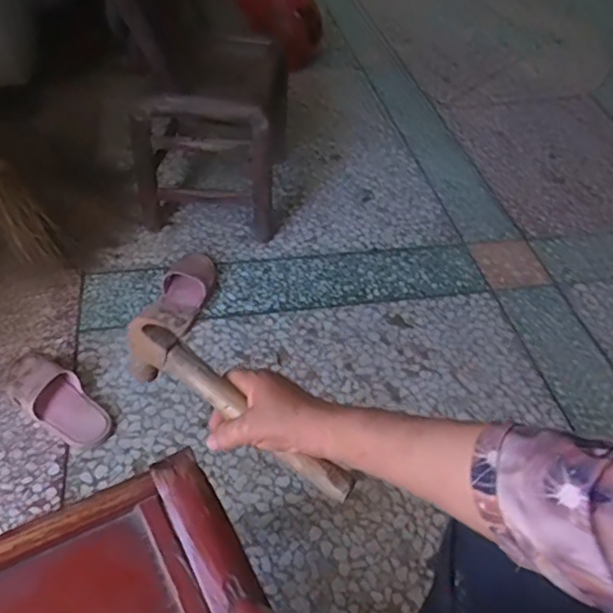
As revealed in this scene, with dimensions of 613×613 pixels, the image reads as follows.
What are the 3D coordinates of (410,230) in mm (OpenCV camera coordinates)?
(242, -176, 1324)

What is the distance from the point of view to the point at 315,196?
137.5cm

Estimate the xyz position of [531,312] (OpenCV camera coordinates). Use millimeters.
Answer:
(461, 12, 1170)

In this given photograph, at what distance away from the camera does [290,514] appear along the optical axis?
2.755ft

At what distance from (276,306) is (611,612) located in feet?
2.828

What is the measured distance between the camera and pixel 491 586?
43.4 centimetres

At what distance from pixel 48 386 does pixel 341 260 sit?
0.627 meters

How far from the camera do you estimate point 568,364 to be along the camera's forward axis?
1.089m

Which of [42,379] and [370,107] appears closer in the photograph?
[42,379]

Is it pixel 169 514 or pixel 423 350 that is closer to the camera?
pixel 169 514

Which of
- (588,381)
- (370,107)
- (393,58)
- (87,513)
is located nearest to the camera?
(87,513)

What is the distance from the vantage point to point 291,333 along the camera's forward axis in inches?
42.58

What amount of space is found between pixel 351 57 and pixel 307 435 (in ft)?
5.437

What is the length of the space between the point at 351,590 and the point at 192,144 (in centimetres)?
81.2

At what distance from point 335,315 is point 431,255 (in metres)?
0.291

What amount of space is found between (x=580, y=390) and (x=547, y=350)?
101mm

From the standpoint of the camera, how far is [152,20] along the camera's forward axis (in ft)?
3.297

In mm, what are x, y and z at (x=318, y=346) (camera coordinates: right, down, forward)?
(23, 75, 1065)

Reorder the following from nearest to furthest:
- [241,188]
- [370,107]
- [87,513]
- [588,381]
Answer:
[87,513]
[588,381]
[241,188]
[370,107]

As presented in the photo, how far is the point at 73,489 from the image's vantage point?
838 millimetres

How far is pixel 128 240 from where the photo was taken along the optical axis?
1213 millimetres

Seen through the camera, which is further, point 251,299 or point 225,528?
point 251,299

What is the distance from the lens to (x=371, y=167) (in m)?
1.470
